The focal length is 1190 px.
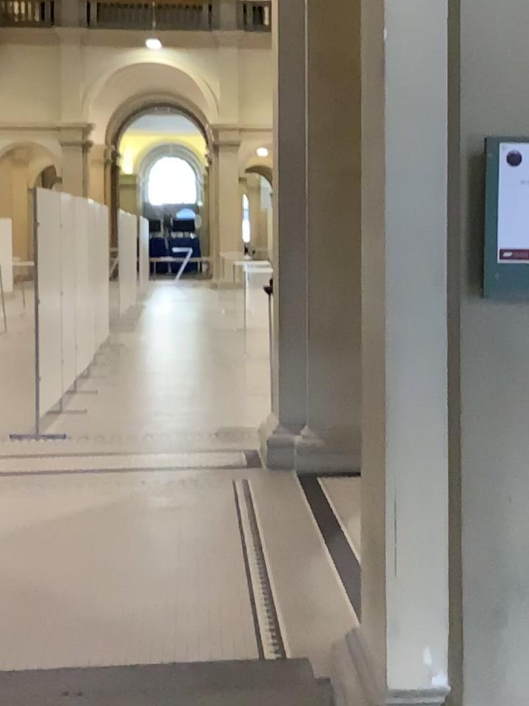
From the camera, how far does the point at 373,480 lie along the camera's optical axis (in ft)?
11.3

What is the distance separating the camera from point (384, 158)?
3313 millimetres

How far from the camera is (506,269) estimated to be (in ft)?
9.69

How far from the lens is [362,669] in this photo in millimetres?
3541

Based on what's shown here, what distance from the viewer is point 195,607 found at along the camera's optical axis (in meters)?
4.81

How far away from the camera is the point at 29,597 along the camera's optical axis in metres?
4.87

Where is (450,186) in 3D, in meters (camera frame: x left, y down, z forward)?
(-0.51, -0.45, 3.20)

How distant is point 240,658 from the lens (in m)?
4.44

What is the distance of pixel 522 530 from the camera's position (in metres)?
3.25

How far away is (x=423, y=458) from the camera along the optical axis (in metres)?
3.34
